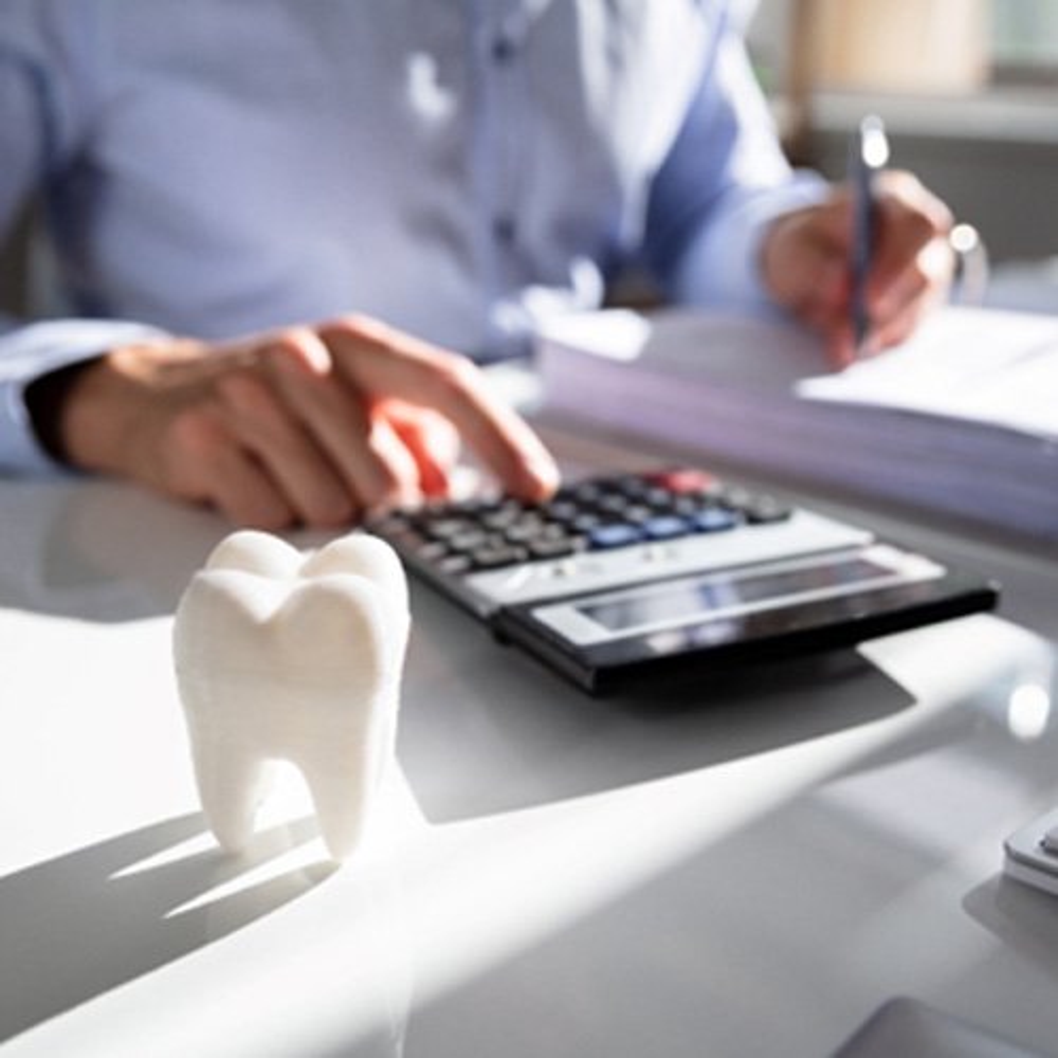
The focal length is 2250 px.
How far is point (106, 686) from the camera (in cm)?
73.1
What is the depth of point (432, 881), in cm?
61.8
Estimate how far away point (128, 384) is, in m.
1.002
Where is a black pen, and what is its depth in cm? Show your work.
Position in the image: (864, 216)
Edge pixels: (858, 354), (872, 115)
Apparent size = sqrt((872 - 858)**2 + (354 - 115)**2) = 239 px
Actual size ~ 11.5 cm
Depth = focal length * actual size / apparent size = 2250 * 11.5 / 239 = 108.3 cm
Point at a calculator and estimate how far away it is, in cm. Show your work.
Position in the image: (669, 576)
Edge pixels: (369, 530), (995, 597)
Apparent size = sqrt((995 - 369)**2 + (597 - 530)**2) = 630 px
Actual size ~ 21.9 cm
Depth = focal length * actual size / apparent size = 2250 * 21.9 / 630 = 78.2 cm
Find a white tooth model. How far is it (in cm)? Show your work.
Position in the image: (293, 676)
Edge pixels: (238, 849), (301, 553)
Apparent size = sqrt((301 - 238)**2 + (849 - 553)**2) = 303 px
Actual size ~ 8.1 cm
Depth = focal length * actual size / apparent size = 2250 * 8.1 / 303 = 60.1 cm
